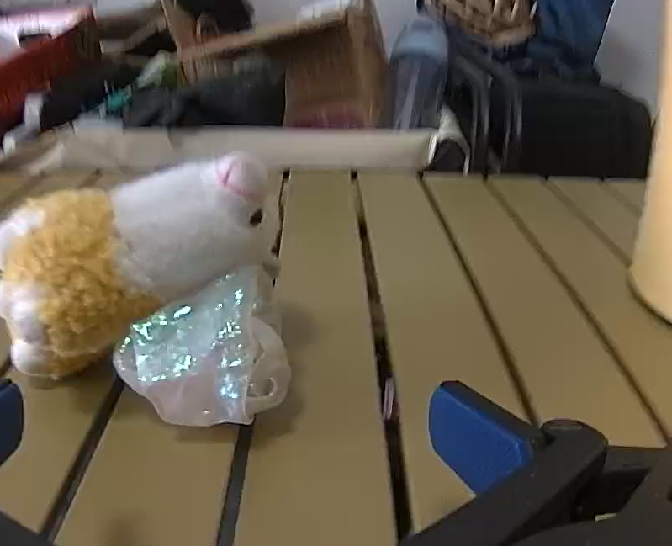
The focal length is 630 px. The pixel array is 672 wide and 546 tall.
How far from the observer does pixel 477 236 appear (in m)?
0.435

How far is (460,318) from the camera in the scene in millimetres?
333

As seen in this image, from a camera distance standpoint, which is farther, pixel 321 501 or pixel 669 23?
pixel 669 23

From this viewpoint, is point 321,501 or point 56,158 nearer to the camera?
point 321,501

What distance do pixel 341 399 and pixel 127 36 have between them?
0.848 metres

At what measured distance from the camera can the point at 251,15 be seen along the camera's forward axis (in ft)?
2.984

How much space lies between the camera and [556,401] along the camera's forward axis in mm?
266

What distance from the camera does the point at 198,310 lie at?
0.225 metres

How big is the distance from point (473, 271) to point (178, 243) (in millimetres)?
214

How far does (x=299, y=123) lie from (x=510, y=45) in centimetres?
41.7

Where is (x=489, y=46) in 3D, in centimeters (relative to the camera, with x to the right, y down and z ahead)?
(24.6, -34.2, 90.4)

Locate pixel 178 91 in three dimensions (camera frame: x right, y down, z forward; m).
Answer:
(-0.153, -0.180, 0.588)

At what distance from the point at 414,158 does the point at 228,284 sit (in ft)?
1.327

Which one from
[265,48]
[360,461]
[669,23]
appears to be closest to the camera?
[360,461]

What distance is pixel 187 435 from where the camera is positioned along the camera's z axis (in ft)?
0.786

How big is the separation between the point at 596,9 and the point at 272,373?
34.67 inches

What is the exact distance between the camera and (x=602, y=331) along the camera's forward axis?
319mm

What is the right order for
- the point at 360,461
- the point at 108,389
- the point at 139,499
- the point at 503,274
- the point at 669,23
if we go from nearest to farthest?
the point at 139,499 < the point at 360,461 < the point at 108,389 < the point at 669,23 < the point at 503,274

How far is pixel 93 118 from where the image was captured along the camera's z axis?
2.090 feet

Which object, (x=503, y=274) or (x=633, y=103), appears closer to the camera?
(x=503, y=274)

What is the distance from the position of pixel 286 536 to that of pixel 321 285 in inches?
7.38

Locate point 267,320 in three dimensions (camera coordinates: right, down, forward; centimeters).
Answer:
(-2.6, 1.8, 23.3)

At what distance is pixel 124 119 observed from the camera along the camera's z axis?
0.616 metres
